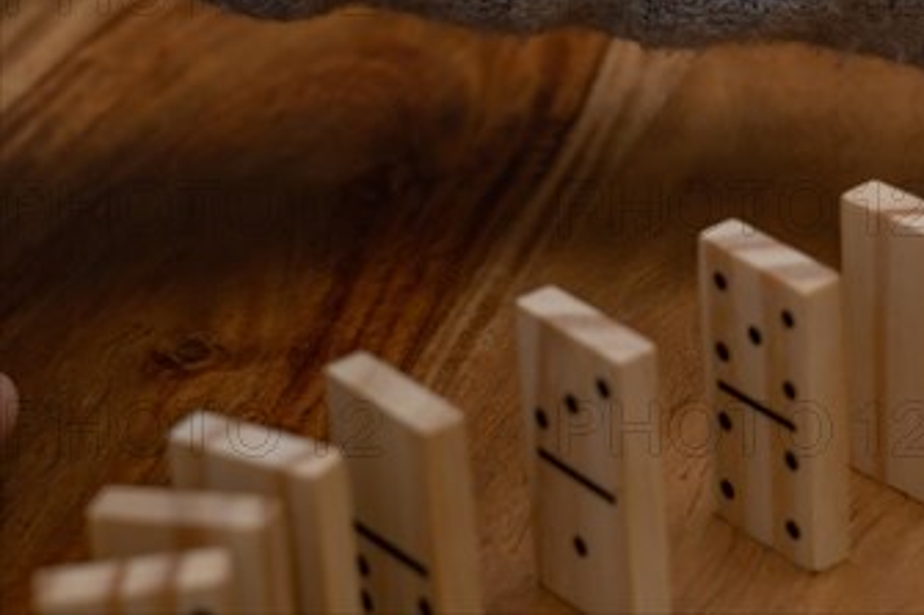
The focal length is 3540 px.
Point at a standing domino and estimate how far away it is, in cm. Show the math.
Position in the image: (776, 392)
Edges: (751, 227), (804, 566)
Apparent size = √((804 − 751)² + (566 − 227)²) = 343 px
Physical size ≈ 5.0 cm
Distance = focal length × physical size ÷ apparent size = 3540 × 5.0 ÷ 343 = 51.6 cm
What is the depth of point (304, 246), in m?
0.613
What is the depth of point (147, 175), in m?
0.643
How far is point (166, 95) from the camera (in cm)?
67.7
